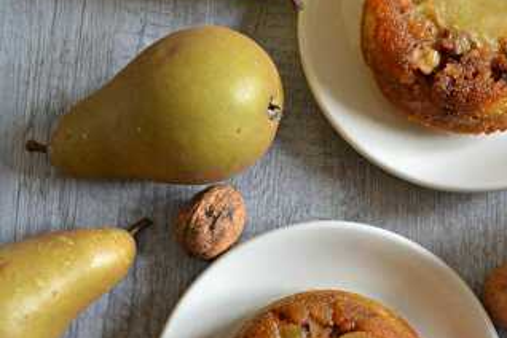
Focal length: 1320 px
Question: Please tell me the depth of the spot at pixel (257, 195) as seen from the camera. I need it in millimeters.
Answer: 606

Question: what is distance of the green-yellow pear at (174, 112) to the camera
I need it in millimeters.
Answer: 556

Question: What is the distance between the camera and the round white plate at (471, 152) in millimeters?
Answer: 603

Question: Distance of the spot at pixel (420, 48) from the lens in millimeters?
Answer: 577

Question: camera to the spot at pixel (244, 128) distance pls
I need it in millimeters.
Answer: 564

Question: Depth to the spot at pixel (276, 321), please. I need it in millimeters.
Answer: 569

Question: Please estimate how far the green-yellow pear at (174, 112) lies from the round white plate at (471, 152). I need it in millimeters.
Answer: 137

